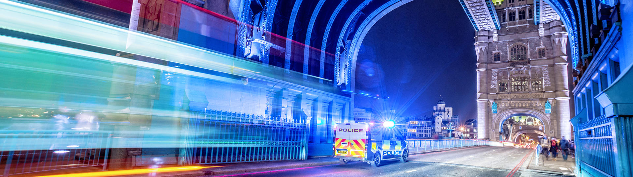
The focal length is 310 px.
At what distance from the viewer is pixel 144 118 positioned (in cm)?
1199

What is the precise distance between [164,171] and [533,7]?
2259 inches

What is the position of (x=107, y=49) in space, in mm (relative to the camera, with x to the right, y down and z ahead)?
(-8176, -1533, 12289)

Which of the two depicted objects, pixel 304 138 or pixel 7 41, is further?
pixel 304 138

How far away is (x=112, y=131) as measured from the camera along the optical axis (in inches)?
437

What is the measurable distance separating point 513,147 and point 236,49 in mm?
44710

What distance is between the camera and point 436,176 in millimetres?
11062

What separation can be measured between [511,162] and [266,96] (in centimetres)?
1492

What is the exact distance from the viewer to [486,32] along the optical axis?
5497 cm

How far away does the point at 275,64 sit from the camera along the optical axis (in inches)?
828

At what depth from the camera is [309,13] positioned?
22.1m

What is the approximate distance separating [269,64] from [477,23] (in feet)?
144

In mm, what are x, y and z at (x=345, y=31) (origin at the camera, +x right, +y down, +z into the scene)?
(2241, -4405, 24422)

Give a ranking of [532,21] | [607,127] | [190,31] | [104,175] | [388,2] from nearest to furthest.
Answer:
1. [607,127]
2. [104,175]
3. [190,31]
4. [388,2]
5. [532,21]

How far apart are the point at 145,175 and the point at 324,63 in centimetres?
1598

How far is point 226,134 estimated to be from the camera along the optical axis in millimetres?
12195

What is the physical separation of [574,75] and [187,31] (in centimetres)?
2452

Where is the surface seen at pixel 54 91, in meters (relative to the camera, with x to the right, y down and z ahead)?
(-10.08, 0.11, 12.10)

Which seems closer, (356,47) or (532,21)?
(356,47)

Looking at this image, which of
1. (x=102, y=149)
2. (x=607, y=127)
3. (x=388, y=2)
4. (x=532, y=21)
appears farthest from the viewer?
(x=532, y=21)

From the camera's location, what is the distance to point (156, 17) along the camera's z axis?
13.9m

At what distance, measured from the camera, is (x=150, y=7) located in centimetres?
1432
